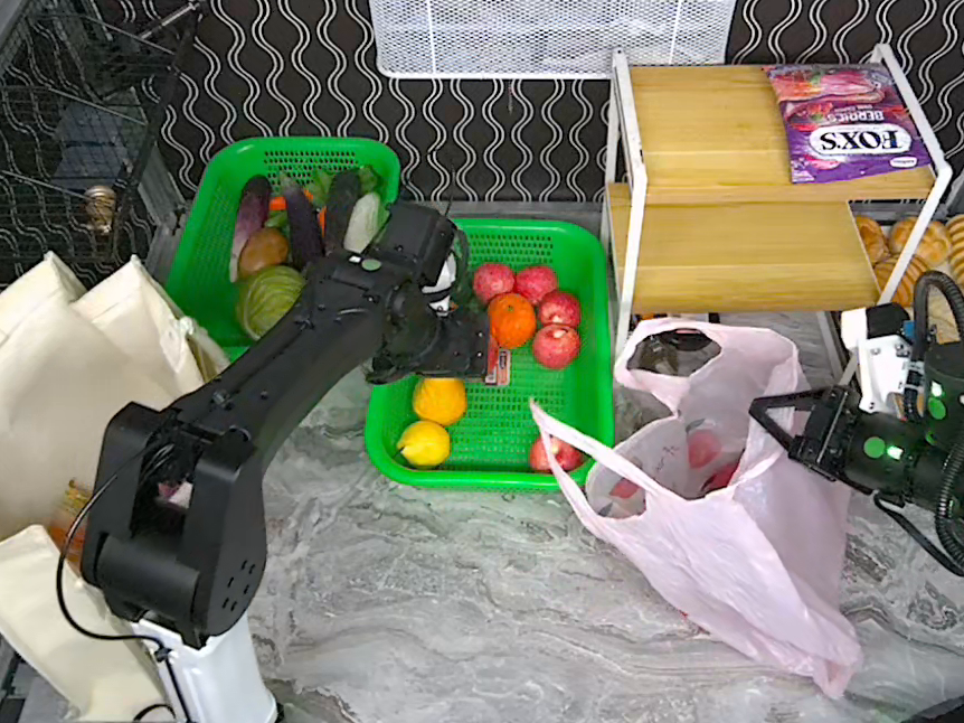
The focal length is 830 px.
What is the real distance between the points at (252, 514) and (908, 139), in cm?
66.5
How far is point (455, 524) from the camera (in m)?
0.927
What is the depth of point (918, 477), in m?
0.586
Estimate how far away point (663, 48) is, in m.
0.912
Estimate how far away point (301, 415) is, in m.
0.575
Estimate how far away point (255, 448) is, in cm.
50.8
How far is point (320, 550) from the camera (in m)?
0.910
